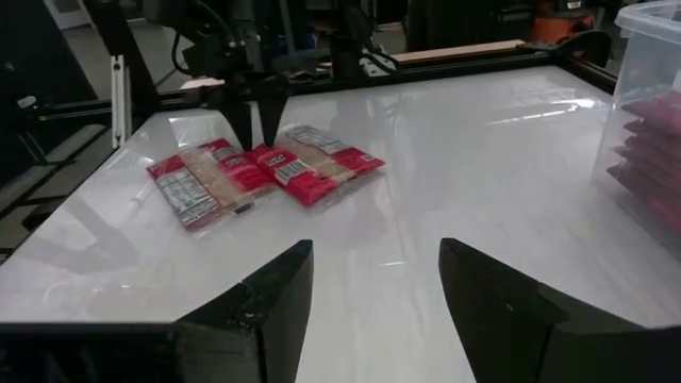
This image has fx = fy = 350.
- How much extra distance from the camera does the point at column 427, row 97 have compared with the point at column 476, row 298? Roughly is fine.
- around 0.44 m
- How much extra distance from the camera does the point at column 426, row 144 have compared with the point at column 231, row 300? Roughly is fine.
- around 0.35 m
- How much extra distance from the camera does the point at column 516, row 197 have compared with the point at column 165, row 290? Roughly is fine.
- around 0.05 m
